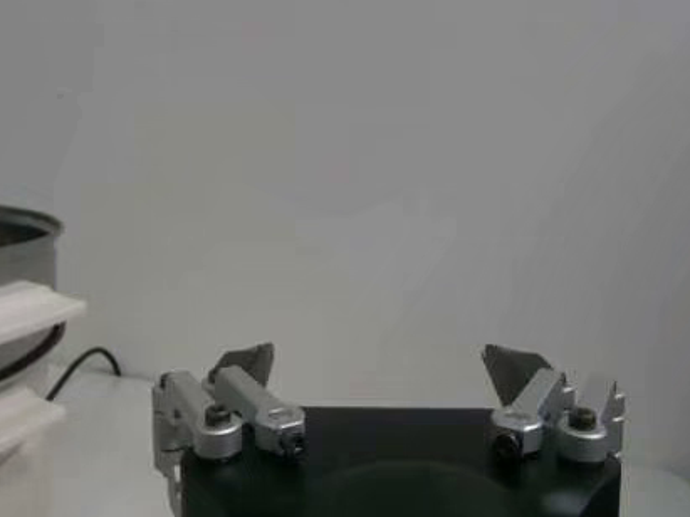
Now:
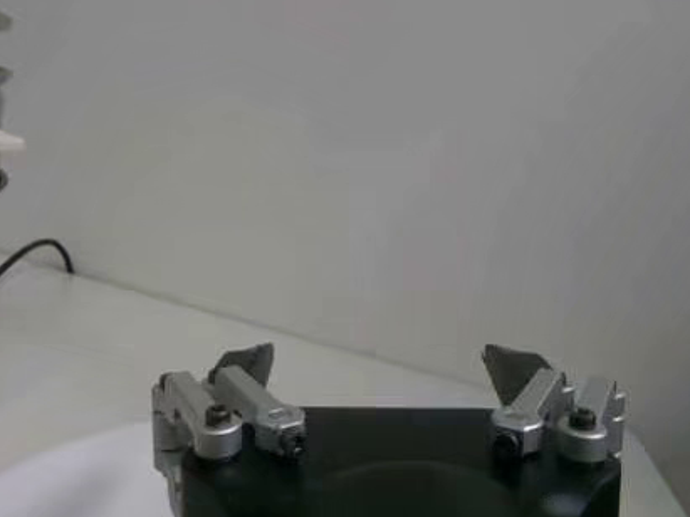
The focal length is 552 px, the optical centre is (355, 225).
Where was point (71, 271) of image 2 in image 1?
[118, 373]
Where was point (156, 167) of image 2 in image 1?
[190, 266]
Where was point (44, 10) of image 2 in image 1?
[72, 133]
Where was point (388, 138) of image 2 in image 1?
[407, 216]
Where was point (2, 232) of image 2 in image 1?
hidden
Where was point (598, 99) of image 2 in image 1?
[604, 158]
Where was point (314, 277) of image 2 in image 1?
[352, 356]
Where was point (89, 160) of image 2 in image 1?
[126, 266]
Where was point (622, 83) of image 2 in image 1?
[624, 140]
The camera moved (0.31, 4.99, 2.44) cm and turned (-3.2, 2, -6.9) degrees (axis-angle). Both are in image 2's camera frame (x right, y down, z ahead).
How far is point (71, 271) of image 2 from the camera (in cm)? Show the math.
Same point in image 1: (118, 373)
Lens distortion: small
Without the rotation = (118, 373) rotated by (3.2, -2, 6.9) degrees = (83, 312)
Shift in y = 312 − 271 = 41 px
Pixels from centre = 312 − 225 = 87 px
Depth = (focal length × move down − pixels from centre × move ahead) ÷ shift = (552 × 4.99 − 87 × 2.44) ÷ 41 = (2754.48 − 212.28) ÷ 41 = 2542.2 ÷ 41 = 62.0 cm
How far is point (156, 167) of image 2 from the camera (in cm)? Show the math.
Same point in image 1: (190, 266)
Lens distortion: small
Without the rotation = (190, 266) rotated by (3.2, -2, 6.9) degrees = (167, 214)
Shift in y = 214 − 167 = 47 px
Pixels from centre = 214 − 225 = -11 px
Depth = (focal length × move down − pixels from centre × move ahead) ÷ shift = (552 × 4.99 − (-11) × 2.44) ÷ 47 = (2754.48 − (-26.84)) ÷ 47 = 2781.32 ÷ 47 = 59.2 cm
